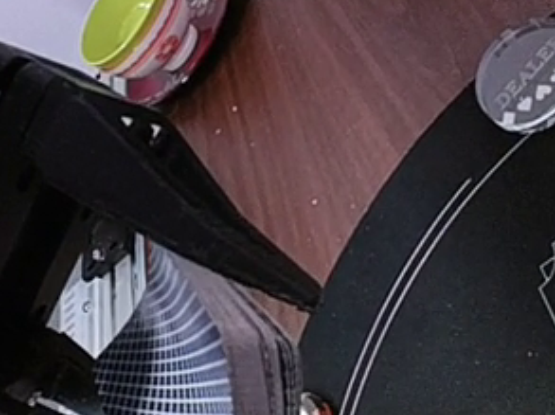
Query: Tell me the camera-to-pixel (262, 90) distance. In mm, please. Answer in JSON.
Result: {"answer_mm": 476}
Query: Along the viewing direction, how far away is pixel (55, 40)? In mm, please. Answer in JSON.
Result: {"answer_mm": 714}
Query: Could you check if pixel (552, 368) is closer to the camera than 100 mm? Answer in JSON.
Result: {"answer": false}
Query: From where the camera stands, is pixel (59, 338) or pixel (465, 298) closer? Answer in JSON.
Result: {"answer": "pixel (59, 338)"}
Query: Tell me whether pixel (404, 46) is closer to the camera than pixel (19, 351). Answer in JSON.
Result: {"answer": false}
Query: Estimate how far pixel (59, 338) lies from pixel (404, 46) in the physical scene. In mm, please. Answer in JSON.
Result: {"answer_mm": 275}
